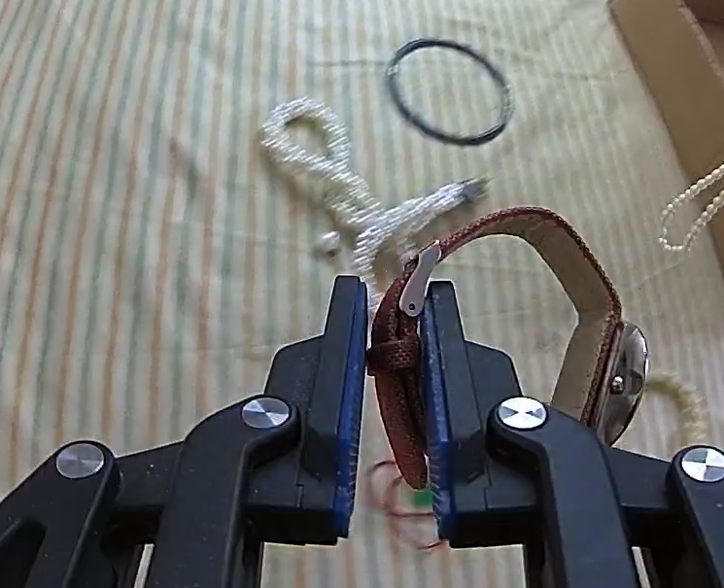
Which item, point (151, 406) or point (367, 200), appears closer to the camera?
point (151, 406)

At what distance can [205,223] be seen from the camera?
0.25 m

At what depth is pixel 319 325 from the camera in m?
0.25

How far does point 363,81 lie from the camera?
29.4 cm

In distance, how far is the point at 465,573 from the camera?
22.6 cm

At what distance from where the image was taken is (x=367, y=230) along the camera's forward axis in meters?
0.26

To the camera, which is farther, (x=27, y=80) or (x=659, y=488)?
(x=27, y=80)

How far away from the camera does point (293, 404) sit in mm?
88

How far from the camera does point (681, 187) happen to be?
316 mm

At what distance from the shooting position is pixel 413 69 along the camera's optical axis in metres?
0.30

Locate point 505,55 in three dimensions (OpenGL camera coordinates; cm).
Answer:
(8.5, 13.7, -32.2)

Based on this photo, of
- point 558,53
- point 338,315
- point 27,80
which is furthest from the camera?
point 558,53

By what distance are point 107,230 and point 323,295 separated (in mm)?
95

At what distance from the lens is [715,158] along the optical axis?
0.954 ft

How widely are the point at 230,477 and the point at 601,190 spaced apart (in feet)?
0.92

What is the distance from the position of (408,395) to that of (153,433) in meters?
0.14

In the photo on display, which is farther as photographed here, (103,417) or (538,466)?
(103,417)

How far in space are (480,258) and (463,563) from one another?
13.7cm

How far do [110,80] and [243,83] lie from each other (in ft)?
0.22

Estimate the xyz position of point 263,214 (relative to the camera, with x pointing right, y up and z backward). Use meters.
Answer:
(-0.043, 0.034, -0.257)

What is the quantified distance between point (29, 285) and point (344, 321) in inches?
6.89

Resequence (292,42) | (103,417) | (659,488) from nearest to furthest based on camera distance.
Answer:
(659,488)
(103,417)
(292,42)

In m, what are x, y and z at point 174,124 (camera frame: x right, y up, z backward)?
(-0.087, 0.075, -0.259)
